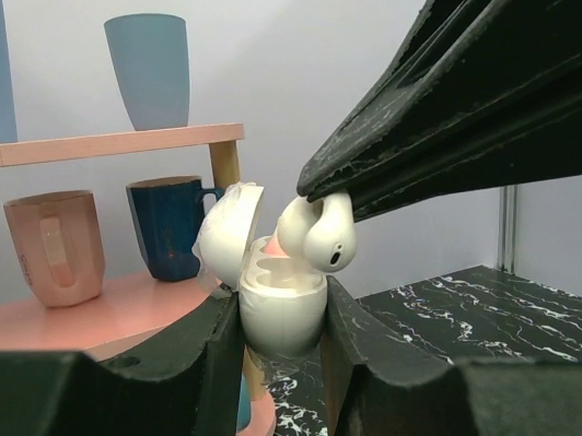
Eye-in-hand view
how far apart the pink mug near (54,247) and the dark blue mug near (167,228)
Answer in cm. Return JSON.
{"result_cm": 10.9}

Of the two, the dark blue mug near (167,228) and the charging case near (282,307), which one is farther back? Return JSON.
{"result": "dark blue mug"}

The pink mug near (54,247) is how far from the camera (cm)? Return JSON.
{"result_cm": 39.0}

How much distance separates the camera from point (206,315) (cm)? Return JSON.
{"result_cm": 10.4}

